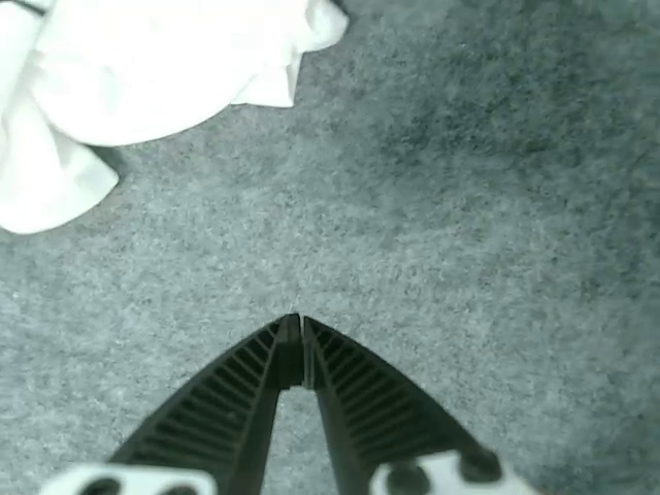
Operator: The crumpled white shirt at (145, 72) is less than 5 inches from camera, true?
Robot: No
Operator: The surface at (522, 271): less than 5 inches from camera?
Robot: No
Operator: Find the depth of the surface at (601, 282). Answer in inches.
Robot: Approximately 7.7 inches
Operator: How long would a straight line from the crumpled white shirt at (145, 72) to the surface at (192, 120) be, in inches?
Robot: Approximately 0.8 inches
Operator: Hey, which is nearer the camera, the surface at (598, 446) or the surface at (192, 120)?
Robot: The surface at (192, 120)
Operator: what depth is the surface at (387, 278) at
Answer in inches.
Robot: Approximately 7.7 inches
